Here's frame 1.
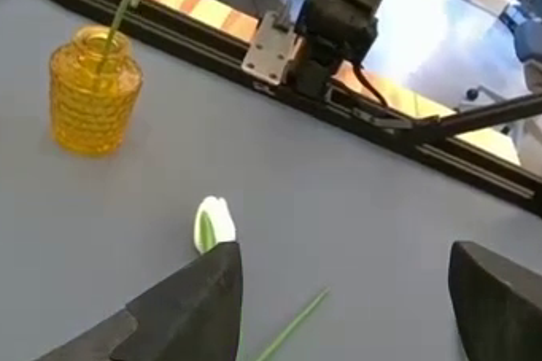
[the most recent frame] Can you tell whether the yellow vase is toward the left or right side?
left
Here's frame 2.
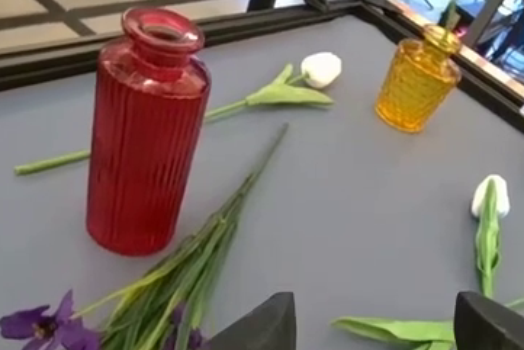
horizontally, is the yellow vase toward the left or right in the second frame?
right
